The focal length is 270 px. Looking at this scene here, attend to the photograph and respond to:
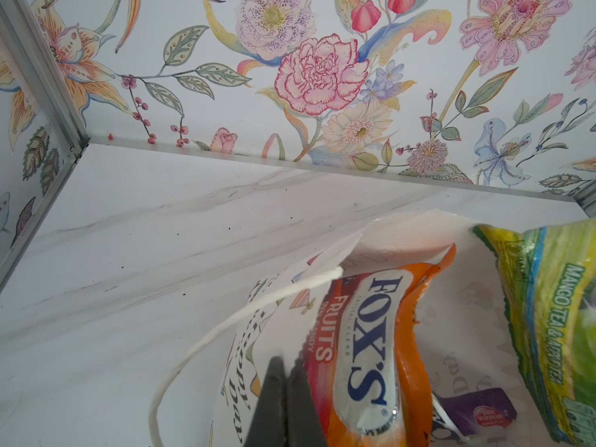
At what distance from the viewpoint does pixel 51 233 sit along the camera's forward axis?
37.0 cm

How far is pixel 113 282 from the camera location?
35.4cm

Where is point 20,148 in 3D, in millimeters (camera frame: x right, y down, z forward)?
(-428, -108, 391)

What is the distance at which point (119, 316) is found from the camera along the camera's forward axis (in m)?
0.333

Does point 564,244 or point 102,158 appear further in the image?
point 102,158

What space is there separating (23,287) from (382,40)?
603mm

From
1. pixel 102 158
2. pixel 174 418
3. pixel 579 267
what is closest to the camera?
pixel 579 267

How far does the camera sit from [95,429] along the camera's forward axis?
0.891ft

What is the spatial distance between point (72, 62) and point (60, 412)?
458 mm

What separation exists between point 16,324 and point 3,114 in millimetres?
275

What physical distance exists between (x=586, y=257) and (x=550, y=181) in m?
0.787

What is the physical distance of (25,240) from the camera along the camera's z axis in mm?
392

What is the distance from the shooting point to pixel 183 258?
0.394m

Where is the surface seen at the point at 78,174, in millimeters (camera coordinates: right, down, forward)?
(-372, -77, 435)

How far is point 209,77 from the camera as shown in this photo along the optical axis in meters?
0.442

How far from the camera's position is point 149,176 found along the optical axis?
464 mm

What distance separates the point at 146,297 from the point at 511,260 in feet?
1.261

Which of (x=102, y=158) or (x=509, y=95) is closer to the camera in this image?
(x=102, y=158)

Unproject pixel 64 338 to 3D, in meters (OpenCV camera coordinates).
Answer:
(-0.278, 0.129, 0.307)

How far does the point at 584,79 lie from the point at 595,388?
0.634 metres

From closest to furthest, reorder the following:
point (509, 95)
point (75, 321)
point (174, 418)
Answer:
1. point (174, 418)
2. point (75, 321)
3. point (509, 95)

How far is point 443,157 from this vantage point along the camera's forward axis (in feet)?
2.045
